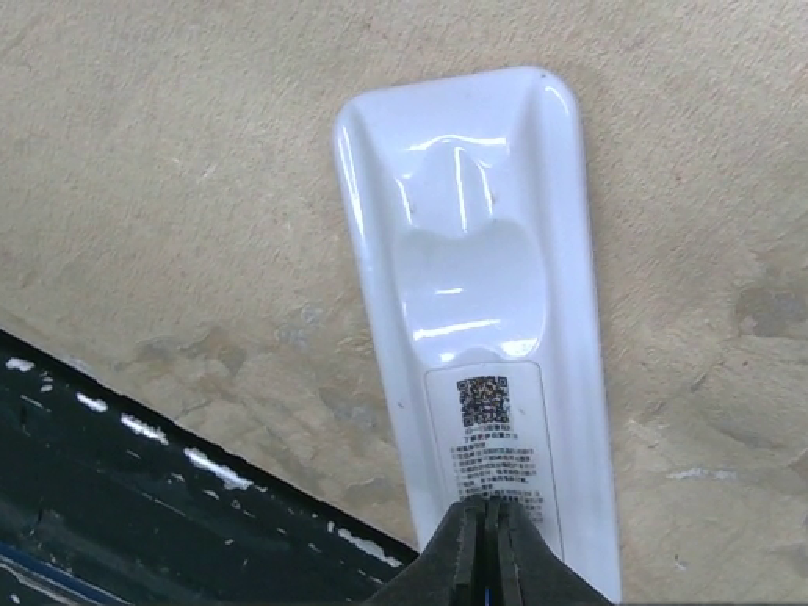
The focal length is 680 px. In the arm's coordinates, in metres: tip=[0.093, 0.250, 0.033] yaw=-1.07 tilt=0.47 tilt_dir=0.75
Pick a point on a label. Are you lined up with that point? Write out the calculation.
Label: pixel (487, 400)
Going straight down, the gripper lands at: (503, 454)
Error right in the image: about -0.001 m
Error up in the image: about 0.023 m
Image right, in the arm's axes = (cos(yaw), sin(yaw)) = (cos(-1.07), sin(-1.07)) = (0.480, -0.877)
Image up, in the arm's axes = (-sin(yaw), cos(yaw)) = (0.877, 0.480)
Move = error right * image right + error up * image up = -0.001 * (0.480, -0.877) + 0.023 * (0.877, 0.480) = (0.020, 0.012) m
New position = tip + move = (0.093, 0.250) + (0.020, 0.012) = (0.113, 0.262) m
Distance to move = sqrt(0.020^2 + 0.012^2) = 0.023 m
Lined up (within 0.02 m)? 0.023 >= 0.02, so no
